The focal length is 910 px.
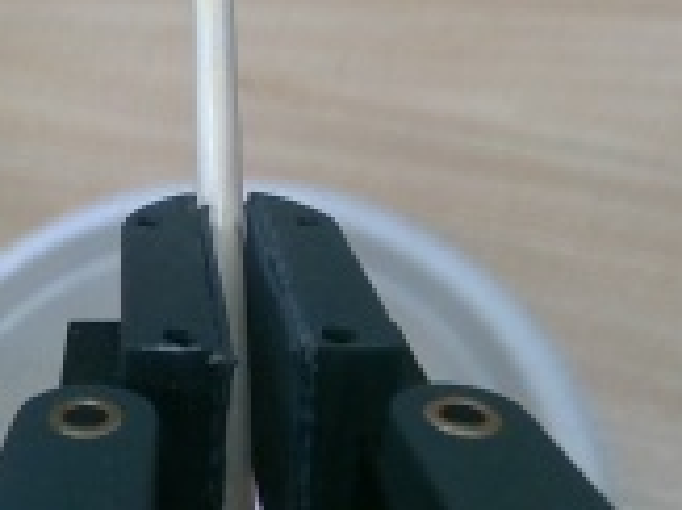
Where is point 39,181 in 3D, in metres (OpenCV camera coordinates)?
(-0.090, -0.022, 0.261)

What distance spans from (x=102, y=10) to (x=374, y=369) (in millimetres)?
256

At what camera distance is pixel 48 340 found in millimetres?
189

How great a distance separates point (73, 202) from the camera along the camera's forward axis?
0.26 metres

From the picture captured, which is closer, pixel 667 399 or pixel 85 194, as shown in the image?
pixel 667 399

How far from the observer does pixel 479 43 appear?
10.83 inches

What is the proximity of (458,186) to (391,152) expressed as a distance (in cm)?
2.1

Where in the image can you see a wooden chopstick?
(215, 27)

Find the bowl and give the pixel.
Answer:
(520,340)

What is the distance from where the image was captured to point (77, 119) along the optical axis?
0.27 metres

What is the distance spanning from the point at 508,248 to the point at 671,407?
0.165 feet

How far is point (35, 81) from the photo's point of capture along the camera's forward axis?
285 millimetres

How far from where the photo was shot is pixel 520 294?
0.753 feet

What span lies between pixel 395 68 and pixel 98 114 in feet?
0.30

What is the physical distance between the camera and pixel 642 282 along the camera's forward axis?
0.23m

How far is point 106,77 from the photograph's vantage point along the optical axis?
0.28 m

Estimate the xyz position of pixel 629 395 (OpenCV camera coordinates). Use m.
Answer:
(0.060, 0.030, 0.214)
